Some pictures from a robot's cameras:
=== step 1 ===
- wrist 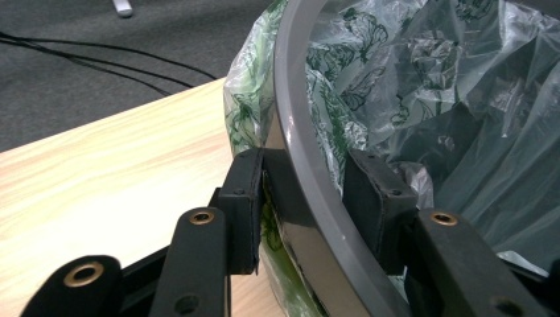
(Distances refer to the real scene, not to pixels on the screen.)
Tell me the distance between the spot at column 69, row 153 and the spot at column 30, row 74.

116.5 centimeters.

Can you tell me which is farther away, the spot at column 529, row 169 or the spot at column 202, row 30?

The spot at column 202, row 30.

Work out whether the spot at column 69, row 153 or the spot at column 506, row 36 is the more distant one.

The spot at column 69, row 153.

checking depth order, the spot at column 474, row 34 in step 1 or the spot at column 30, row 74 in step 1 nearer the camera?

The spot at column 474, row 34 in step 1.

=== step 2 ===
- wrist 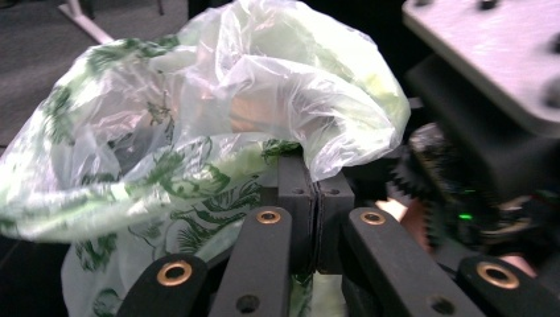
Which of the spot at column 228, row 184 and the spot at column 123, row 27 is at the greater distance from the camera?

The spot at column 123, row 27.

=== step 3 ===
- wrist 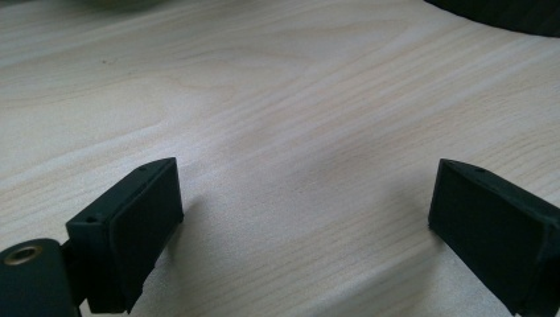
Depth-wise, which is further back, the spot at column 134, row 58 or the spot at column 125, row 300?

The spot at column 134, row 58.

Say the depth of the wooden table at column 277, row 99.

12.3 centimeters.

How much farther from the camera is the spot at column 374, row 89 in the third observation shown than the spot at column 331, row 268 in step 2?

3.4 centimeters.

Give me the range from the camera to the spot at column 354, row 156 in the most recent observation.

11.1 centimeters.

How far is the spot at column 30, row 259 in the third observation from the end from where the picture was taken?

30.3 centimeters.

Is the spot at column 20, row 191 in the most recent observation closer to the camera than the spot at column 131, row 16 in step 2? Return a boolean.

True

